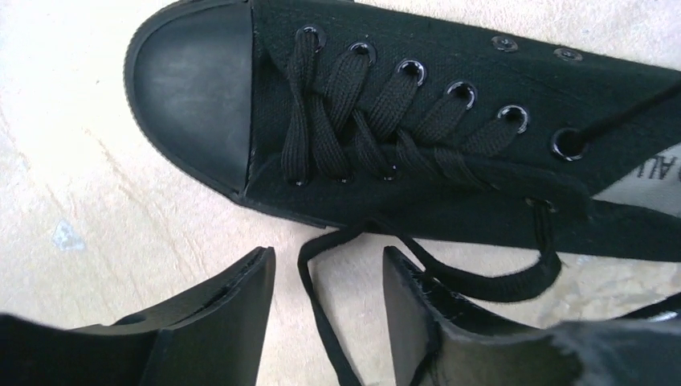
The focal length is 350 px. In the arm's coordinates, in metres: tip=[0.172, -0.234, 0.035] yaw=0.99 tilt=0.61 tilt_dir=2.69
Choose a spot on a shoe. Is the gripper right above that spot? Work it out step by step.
Shoe: at (346, 110)
Going straight down, the gripper lands at: (334, 237)
Offset right in the picture ≈ 0.010 m
Offset up in the picture ≈ 0.059 m
Picture right, in the arm's axes = (cos(yaw), sin(yaw)) = (cos(0.99), sin(0.99)) = (0.549, 0.836)
Picture up, in the arm's axes = (-sin(yaw), cos(yaw)) = (-0.836, 0.549)
Move = offset right × picture right + offset up × picture up = 0.010 × (0.549, 0.836) + 0.059 × (-0.836, 0.549) = (-0.044, 0.041) m
New position = tip + move = (0.172, -0.234) + (-0.044, 0.041) = (0.128, -0.193) m
Distance to move = √((-0.044)² + 0.041²) = 0.060 m
Lined up (within 0.02 m)? 0.060 ≥ 0.02, so no
